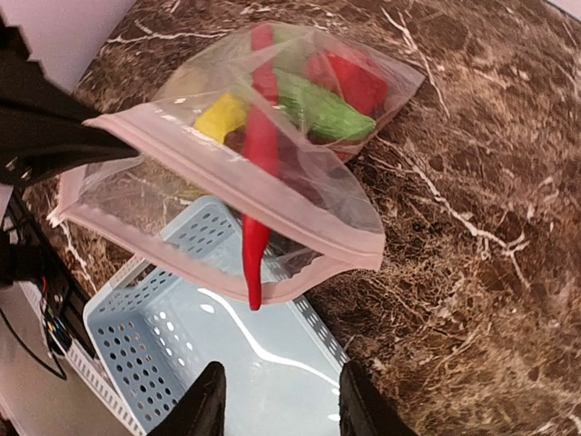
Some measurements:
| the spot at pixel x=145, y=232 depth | 7.3 inches |
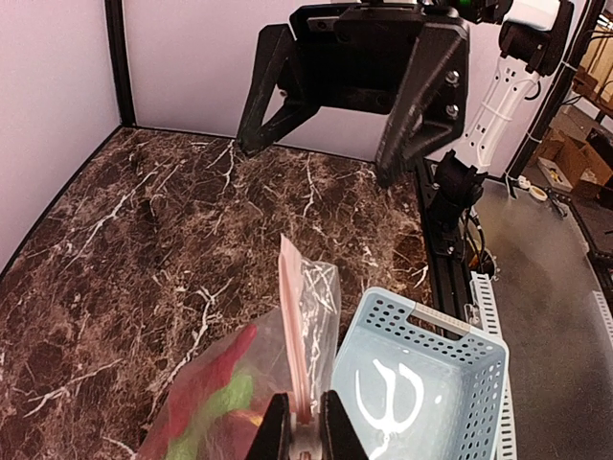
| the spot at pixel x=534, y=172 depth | 92.4 inches |
